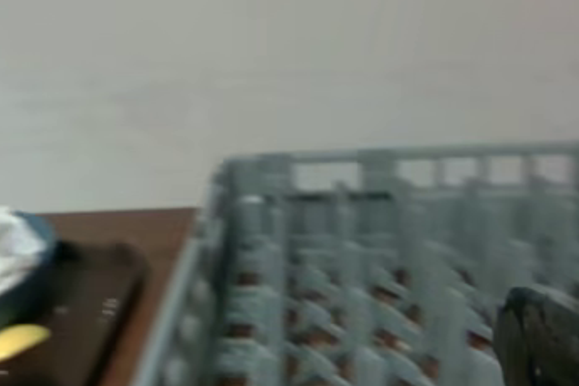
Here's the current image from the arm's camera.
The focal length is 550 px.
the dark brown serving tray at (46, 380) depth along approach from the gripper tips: 22cm
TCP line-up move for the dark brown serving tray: 13cm to the left; 25cm down
